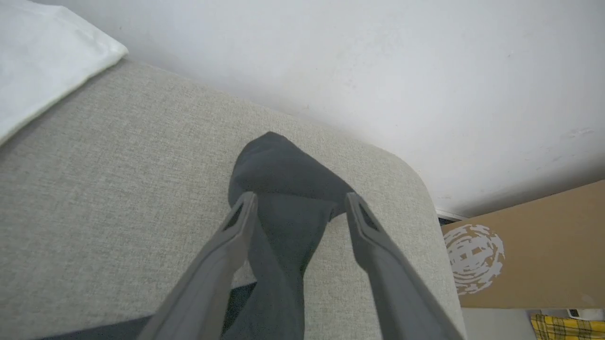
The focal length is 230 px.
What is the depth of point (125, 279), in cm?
12.9
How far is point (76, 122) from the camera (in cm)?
15.7
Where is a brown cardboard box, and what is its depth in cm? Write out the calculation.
Pixel: (519, 246)
Edges: (523, 203), (524, 308)
Size in the image = √((524 - 523)² + (308 - 203)²) = 105 px
Physical size ≈ 25.3 cm
Distance = focal length · physical size / size in the image = 230 · 25.3 / 105 = 55.4 cm
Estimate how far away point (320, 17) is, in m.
0.263
